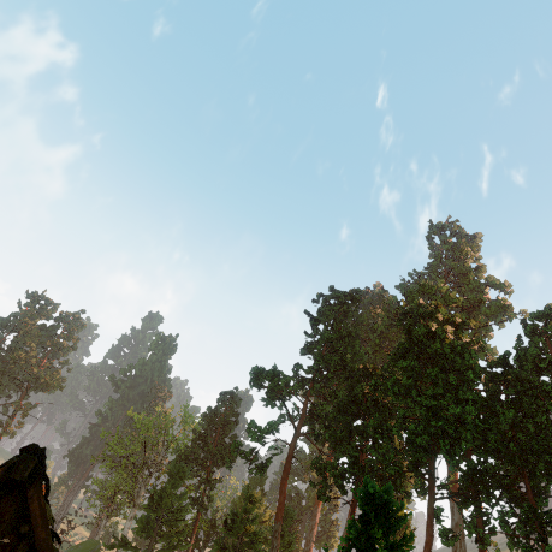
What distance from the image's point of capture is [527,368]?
1194 inches

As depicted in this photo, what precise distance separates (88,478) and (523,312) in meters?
82.2

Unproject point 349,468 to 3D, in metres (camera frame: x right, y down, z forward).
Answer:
(6.13, 15.81, 30.89)

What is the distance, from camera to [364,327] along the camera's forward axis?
62.9m

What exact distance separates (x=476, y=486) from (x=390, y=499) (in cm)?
2232

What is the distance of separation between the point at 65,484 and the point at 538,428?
267ft

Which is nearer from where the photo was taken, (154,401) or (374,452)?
(374,452)

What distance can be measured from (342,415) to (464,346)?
43.2 ft

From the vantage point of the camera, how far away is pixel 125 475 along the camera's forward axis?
62156 millimetres

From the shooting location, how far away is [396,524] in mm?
10802

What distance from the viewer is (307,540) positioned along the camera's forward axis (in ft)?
175

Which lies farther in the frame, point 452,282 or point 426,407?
point 452,282

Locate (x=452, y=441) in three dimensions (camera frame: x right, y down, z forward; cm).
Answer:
(1328, 1246, 2757)

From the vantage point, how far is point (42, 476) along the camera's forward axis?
11.5m

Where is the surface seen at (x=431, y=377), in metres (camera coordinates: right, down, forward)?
(12.62, 8.23, 29.99)

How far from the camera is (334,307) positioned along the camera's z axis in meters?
47.3

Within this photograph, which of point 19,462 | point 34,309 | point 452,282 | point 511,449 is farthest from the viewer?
point 34,309

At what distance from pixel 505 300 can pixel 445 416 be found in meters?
31.1

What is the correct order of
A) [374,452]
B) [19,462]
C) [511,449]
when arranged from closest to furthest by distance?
[19,462]
[511,449]
[374,452]

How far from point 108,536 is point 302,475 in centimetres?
3568

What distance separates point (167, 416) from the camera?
64.1m

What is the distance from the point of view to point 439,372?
31491 millimetres

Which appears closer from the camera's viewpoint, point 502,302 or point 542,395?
point 542,395
